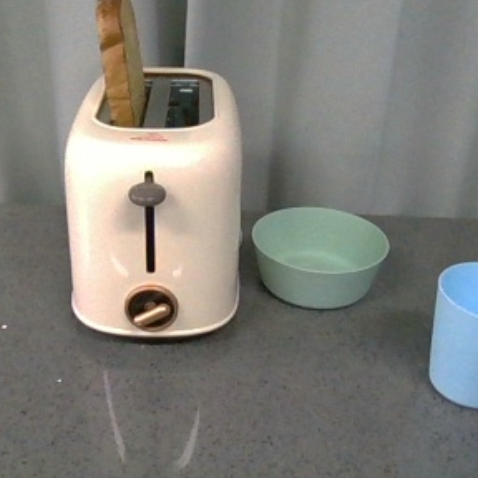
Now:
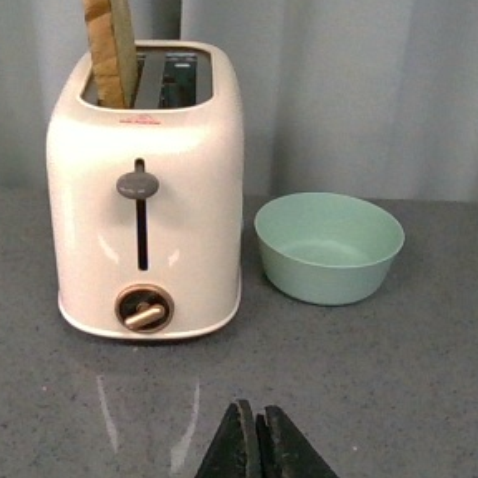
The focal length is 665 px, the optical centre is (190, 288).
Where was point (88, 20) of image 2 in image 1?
[103, 49]
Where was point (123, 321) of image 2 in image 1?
[132, 319]
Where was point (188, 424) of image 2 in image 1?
[191, 411]
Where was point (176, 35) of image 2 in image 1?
[181, 62]
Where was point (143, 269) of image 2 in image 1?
[151, 271]
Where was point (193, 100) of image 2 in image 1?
[196, 120]
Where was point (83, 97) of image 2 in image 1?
[98, 117]
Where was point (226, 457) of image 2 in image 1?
on the gripper
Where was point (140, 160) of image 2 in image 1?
[149, 172]
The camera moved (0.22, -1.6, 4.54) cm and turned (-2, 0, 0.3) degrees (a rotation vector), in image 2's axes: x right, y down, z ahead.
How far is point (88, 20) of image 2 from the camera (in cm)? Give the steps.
In image 1: (103, 49)
Lens distortion: small
Without the rotation = (103, 49) rotated by (2, 0, -0.3) degrees = (101, 23)
Parallax in x = 101 - 88 = 13 px
Pixels from centre = 101 - 190 = -89 px
Depth = (focal length * move right - pixels from centre * move ahead) / parallax = (665 * 0.22 - (-89) * 4.54) / 13 = (146.3 - (-404.06)) / 13 = 550.36 / 13 = 42.3 cm
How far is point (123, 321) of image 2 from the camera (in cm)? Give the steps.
In image 1: (132, 319)
Lens distortion: small
Without the rotation = (132, 319) rotated by (2, 0, -0.3) degrees = (132, 296)
Parallax in y = 296 - 321 = -25 px
Pixels from centre = 296 - 288 = 8 px
Depth = (focal length * move down - pixels from centre * move ahead) / parallax = (665 * (-1.6) - 8 * 4.54) / (-25) = (-1064 - 36.32) / (-25) = -1100.32 / (-25) = 44.0 cm
